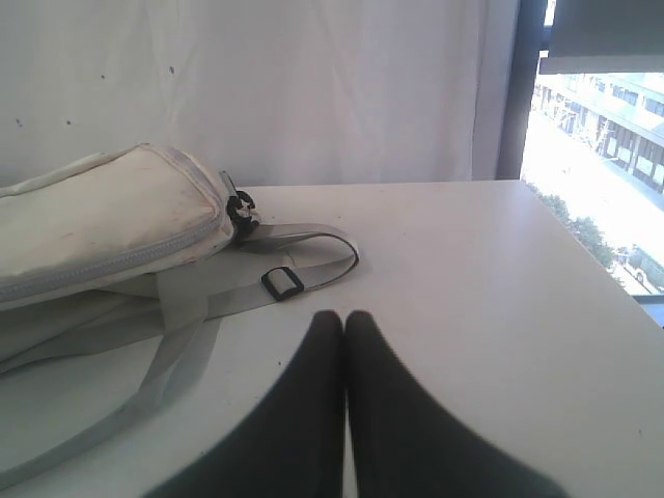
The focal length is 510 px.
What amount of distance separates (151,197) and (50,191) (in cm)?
11.5

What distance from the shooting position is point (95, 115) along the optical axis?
0.746 metres

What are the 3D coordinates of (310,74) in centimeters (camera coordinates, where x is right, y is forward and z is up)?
(-2.9, 73.5, 21.9)

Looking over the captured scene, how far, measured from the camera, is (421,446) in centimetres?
6.7

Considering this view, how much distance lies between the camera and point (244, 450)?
68 mm

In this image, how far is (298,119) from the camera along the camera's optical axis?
76.1 cm

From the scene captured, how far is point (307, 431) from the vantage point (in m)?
0.073

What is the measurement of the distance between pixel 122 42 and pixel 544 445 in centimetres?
68.9

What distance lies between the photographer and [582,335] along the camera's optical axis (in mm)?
440

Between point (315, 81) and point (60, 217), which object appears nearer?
point (60, 217)

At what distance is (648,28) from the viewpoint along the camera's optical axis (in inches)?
40.30

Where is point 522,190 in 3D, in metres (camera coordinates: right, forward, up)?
(0.272, 0.728, 0.052)

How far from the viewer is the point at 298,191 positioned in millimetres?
738

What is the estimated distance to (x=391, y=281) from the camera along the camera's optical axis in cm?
52.0

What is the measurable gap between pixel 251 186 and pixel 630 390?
574mm

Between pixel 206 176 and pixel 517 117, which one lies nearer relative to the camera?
pixel 206 176

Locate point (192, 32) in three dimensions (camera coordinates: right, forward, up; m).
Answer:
(-0.189, 0.706, 0.266)

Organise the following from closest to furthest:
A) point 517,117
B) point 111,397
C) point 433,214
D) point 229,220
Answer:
point 111,397 < point 229,220 < point 433,214 < point 517,117

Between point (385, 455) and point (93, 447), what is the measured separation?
0.344 m

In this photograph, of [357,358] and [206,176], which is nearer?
[357,358]

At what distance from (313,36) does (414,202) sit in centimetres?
27.0

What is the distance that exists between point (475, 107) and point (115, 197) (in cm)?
52.6

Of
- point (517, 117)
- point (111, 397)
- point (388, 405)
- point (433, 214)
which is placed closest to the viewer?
point (388, 405)
